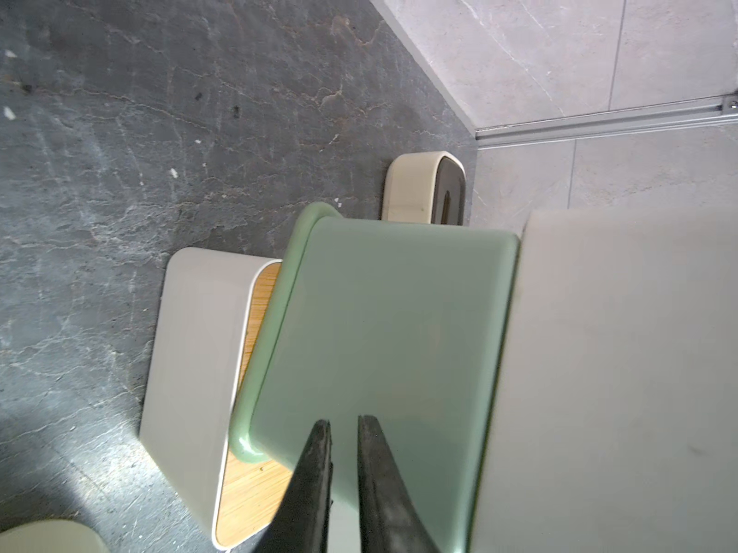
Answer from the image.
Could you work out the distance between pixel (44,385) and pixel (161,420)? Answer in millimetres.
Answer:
I get 58 mm.
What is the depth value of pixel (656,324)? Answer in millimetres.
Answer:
That's 87 mm.
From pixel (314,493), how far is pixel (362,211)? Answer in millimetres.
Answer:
About 316 mm apart.
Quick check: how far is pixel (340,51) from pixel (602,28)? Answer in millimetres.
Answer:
They're about 354 mm apart.
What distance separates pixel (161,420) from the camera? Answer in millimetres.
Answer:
Its depth is about 172 mm.
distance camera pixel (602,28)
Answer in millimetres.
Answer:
Close to 407 mm.
